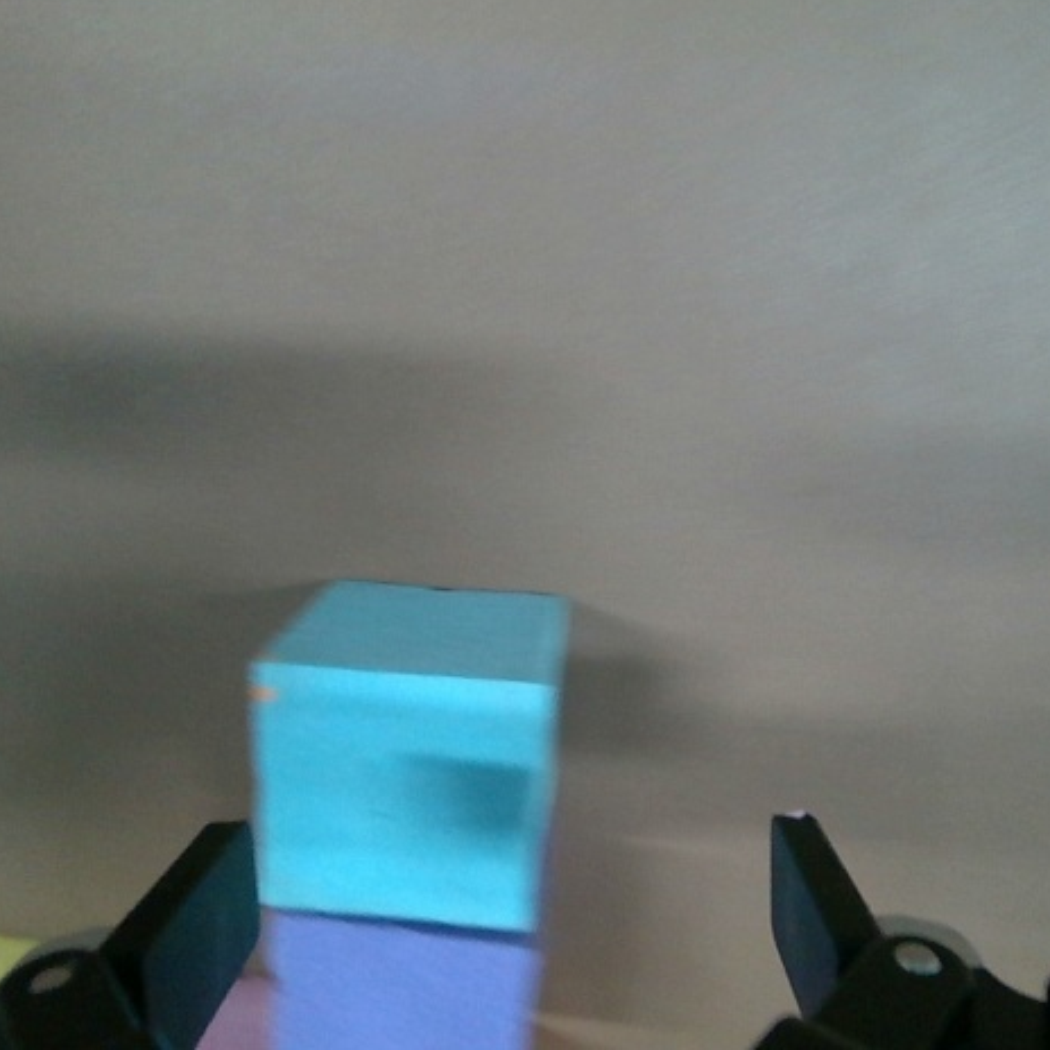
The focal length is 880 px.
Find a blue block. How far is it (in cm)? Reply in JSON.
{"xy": [358, 983], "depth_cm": 19.3}
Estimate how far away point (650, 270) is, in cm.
21.5
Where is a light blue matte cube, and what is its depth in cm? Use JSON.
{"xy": [403, 711], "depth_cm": 17.8}
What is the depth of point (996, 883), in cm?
24.6
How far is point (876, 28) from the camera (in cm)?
20.1
